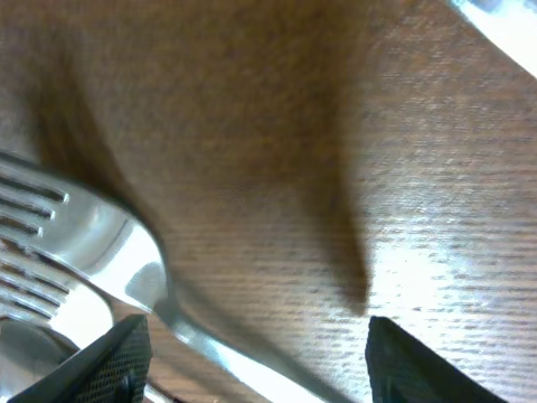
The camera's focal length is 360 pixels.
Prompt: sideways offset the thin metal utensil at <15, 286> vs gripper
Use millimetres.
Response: About 72 mm left, I think.

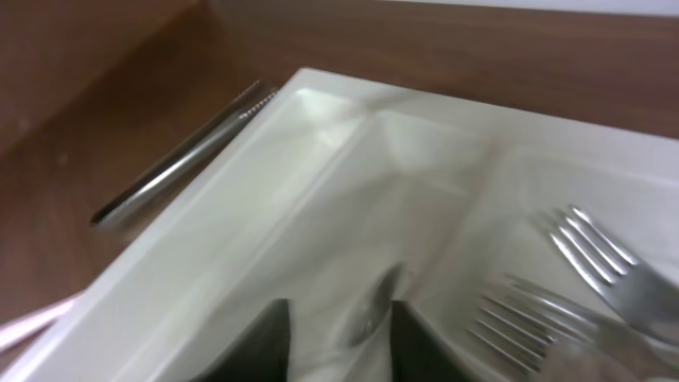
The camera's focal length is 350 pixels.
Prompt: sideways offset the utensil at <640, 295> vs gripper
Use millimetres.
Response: About 132 mm right, I think.

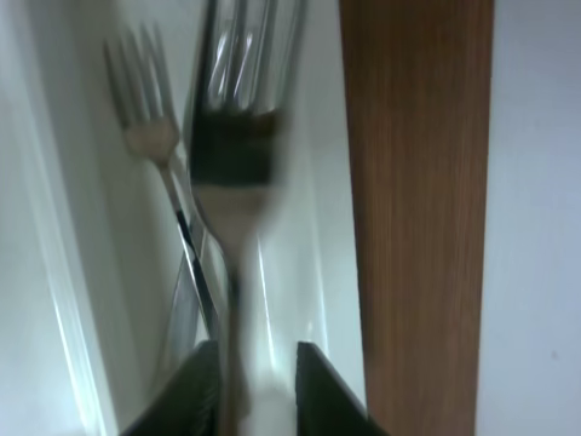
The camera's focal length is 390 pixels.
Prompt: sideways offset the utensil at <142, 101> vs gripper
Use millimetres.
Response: About 53 mm left, I think.

